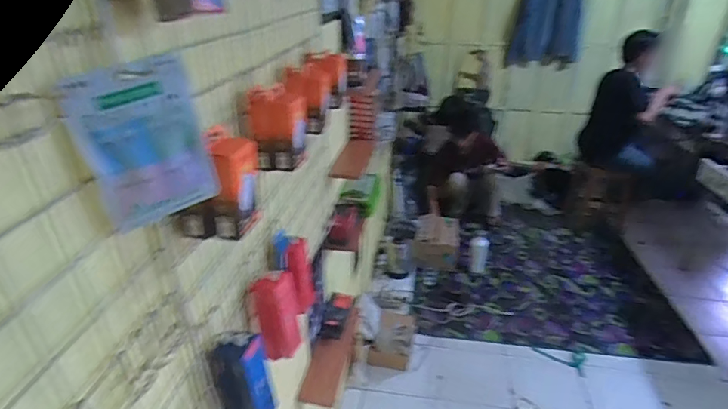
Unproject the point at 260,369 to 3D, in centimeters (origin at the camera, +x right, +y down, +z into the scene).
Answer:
(-15.0, 23.9, 64.8)

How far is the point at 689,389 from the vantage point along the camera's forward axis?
1836 millimetres

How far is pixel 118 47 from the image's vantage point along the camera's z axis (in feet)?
1.36

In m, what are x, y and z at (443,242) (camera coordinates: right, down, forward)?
(0.464, 0.222, 2.605)

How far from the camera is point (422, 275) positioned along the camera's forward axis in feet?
8.17

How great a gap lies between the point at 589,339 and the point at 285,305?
1.85 metres

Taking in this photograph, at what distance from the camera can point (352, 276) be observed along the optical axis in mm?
1967

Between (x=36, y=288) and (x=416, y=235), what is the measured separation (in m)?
2.39

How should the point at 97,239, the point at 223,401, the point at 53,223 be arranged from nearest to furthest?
1. the point at 53,223
2. the point at 97,239
3. the point at 223,401

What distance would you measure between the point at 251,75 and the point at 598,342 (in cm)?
207.0

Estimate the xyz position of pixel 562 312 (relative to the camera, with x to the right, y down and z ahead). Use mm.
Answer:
(1004, 549, 2264)

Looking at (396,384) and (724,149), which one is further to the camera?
(724,149)

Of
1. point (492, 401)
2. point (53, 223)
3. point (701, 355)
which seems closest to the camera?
point (53, 223)

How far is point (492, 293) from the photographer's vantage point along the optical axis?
239.0cm

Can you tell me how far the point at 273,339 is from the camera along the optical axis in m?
0.77

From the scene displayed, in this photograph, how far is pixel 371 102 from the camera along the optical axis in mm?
1470

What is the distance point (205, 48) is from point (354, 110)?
36.73 inches

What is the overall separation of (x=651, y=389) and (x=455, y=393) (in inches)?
32.31

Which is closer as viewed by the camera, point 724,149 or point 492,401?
point 492,401

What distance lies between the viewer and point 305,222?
115.8 centimetres

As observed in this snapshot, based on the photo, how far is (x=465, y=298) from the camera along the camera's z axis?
238.2cm

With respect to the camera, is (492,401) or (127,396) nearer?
(127,396)

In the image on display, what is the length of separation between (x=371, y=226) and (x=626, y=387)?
4.196 feet
